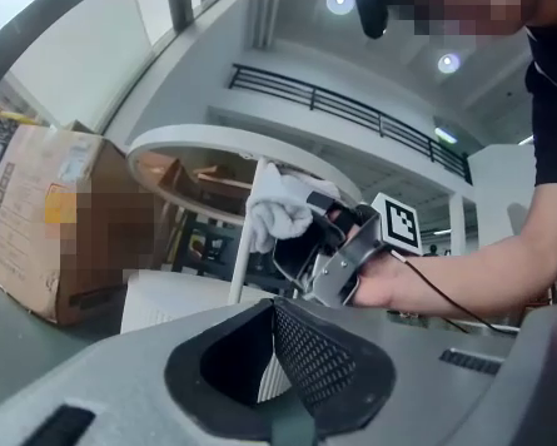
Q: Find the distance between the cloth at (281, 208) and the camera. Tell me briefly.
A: The range from the camera to the cloth at (281, 208) is 0.229 m.
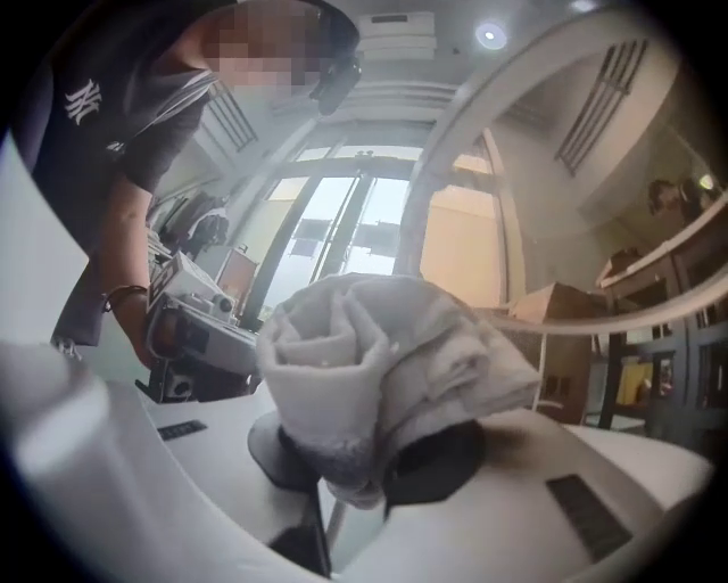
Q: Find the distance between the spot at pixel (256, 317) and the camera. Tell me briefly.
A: The range from the camera to the spot at pixel (256, 317) is 1.677 m.
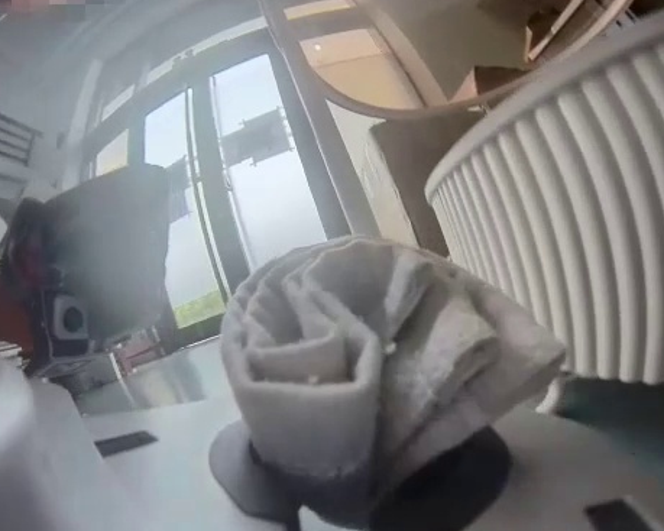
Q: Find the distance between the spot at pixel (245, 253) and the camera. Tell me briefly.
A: The range from the camera to the spot at pixel (245, 253) is 1.529 m.
